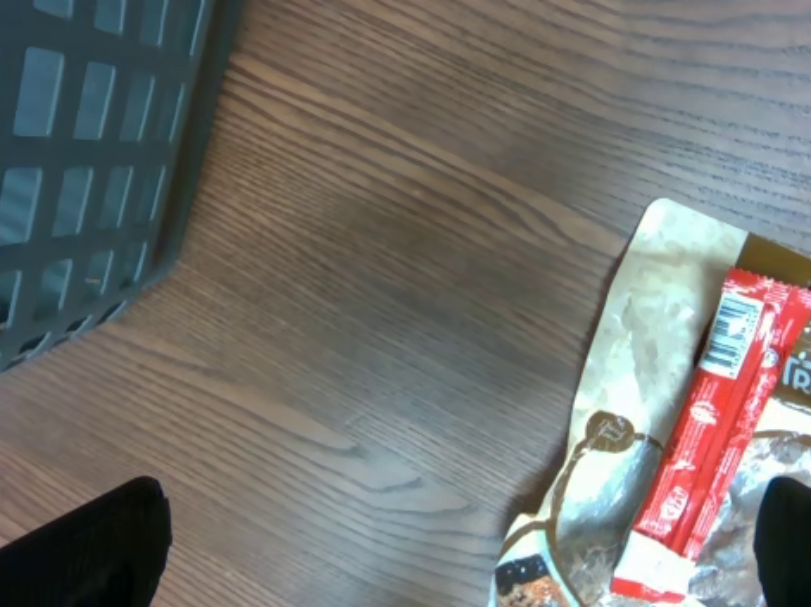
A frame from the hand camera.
Depth-wise, along the approach, the red stick @ (x=718, y=423) lies in front of the fingers by 11.5 cm.
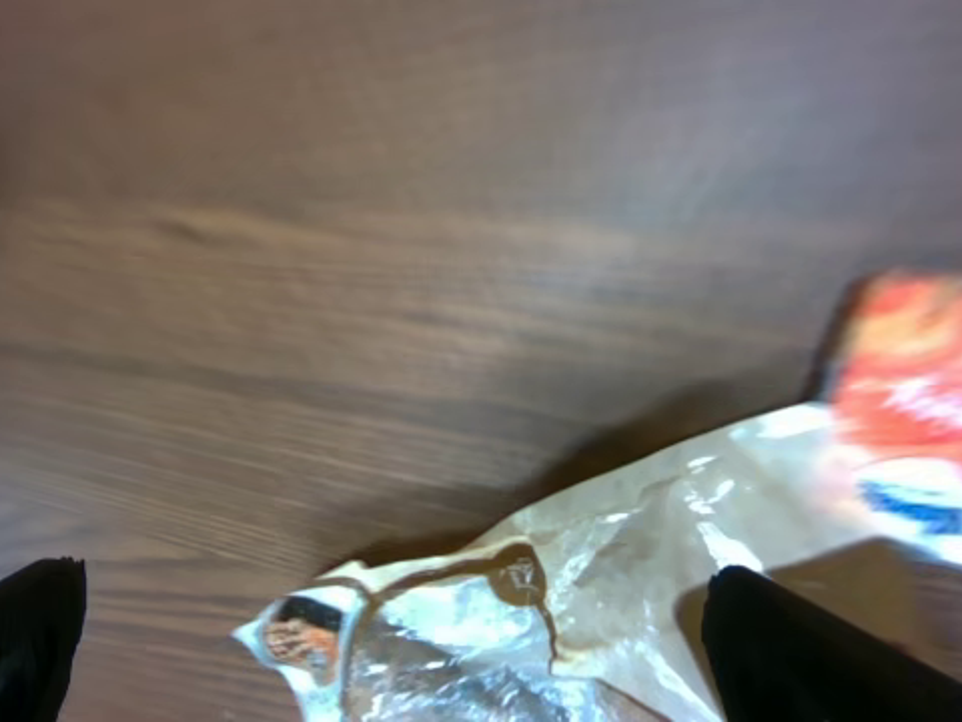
Depth-wise, along the approach, the red packet @ (x=936, y=410) lies in front of the fingers by 8.5 cm.
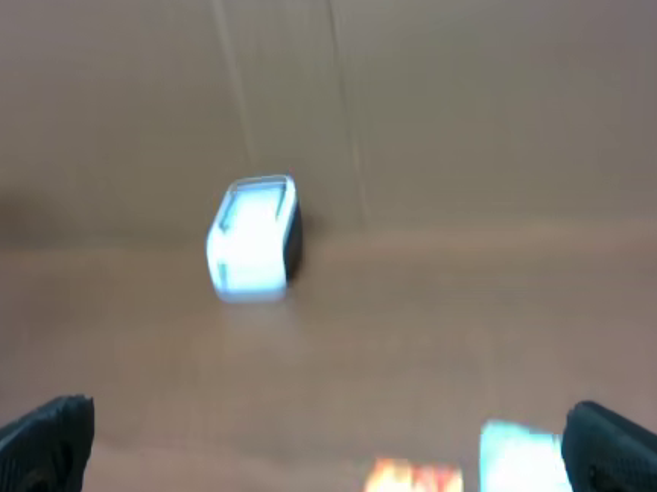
Depth-wise, along the approach, the scanner @ (x=254, y=237) lies in front of the fingers by 41.6 cm.
